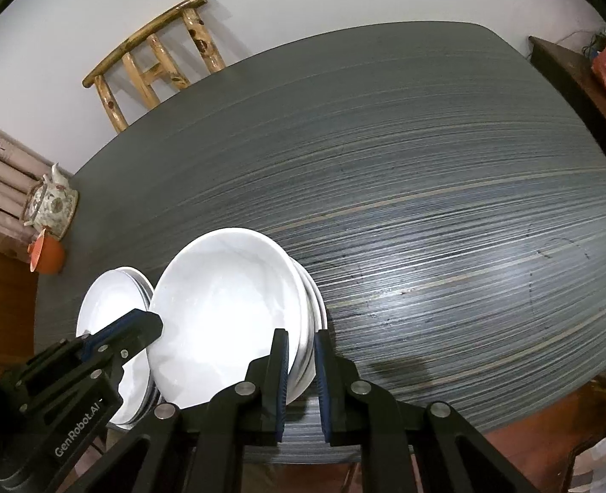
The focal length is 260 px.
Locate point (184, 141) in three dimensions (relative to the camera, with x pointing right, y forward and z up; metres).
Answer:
(-0.172, 0.341, 0.159)

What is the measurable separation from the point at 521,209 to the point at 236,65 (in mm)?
481

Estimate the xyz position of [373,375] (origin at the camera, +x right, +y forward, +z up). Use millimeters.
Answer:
(53, 174, -94)

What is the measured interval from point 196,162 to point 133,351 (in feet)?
0.819

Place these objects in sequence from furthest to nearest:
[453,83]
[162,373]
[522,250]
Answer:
[453,83] > [522,250] > [162,373]

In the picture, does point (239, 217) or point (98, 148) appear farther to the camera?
point (98, 148)

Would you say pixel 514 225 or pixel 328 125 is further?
pixel 328 125

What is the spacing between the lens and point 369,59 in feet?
0.974

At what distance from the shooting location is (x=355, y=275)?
20.4 cm

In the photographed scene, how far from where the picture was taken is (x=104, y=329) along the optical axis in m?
0.135

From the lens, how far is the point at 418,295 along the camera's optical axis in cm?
18.4

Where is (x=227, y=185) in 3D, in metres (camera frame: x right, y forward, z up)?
(-0.083, 0.279, 0.069)

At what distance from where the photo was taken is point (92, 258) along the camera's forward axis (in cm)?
33.4

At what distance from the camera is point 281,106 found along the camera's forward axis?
0.302 meters

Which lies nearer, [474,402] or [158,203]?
[474,402]

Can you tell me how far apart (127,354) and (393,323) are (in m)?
0.187

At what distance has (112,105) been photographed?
484 millimetres

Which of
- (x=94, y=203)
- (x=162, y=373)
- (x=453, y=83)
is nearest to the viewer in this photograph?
(x=162, y=373)

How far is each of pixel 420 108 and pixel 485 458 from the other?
0.305 m

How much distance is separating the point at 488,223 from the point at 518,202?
4.6cm

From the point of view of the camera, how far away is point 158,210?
304 mm

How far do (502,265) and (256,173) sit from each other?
9.91 inches

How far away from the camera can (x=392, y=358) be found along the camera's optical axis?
17.4cm
